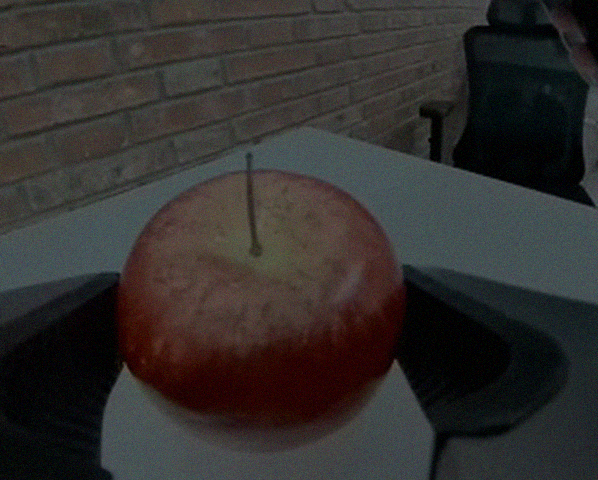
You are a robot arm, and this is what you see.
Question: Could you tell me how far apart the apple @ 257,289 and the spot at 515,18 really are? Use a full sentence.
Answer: The segment joining the apple @ 257,289 and the spot at 515,18 has a length of 142.6 cm.

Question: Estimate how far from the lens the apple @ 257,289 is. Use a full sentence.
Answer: The range from the camera to the apple @ 257,289 is 6.5 cm.

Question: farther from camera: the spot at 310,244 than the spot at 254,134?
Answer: No

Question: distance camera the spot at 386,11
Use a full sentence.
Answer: The z-distance from the camera to the spot at 386,11 is 70.0 cm.

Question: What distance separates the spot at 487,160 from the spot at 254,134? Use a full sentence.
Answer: The real-world distance between the spot at 487,160 and the spot at 254,134 is approximately 94.7 cm.

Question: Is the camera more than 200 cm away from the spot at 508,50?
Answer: No

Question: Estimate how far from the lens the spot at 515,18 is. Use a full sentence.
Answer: The scene depth at the spot at 515,18 is 91.4 cm.

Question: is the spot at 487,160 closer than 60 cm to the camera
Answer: No

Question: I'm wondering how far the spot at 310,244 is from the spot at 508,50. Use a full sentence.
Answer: Going straight from the spot at 508,50 to the spot at 310,244 covers 136.7 cm.

